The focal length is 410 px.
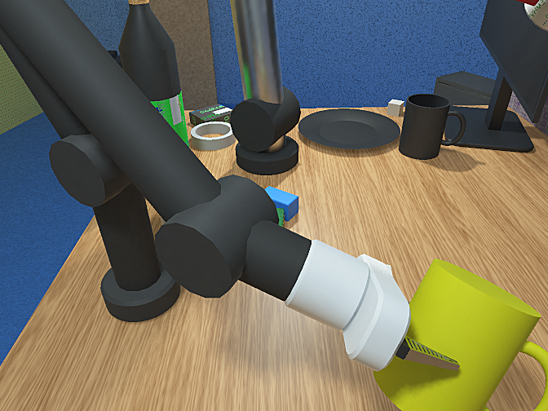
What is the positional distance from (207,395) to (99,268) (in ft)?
0.842

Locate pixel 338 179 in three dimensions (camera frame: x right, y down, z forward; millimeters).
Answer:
(119, -47, 757)

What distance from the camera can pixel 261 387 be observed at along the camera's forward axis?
0.417m

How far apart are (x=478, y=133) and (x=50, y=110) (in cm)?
83.0

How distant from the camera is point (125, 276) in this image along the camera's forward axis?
0.470 metres

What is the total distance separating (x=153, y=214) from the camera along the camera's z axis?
67.5cm

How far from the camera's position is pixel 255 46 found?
2.207ft

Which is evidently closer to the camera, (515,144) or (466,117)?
(515,144)

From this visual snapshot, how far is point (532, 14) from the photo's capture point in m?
0.495

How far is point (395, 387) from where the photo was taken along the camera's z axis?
31.5cm

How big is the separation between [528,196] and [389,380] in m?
0.532

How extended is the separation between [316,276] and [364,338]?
57mm

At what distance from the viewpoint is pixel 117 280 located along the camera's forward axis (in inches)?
19.00

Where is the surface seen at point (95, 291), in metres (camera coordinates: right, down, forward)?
(-0.232, 0.112, 0.532)

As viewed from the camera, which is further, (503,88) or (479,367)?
(503,88)

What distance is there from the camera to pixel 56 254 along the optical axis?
6.480 ft

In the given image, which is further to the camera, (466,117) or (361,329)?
(466,117)
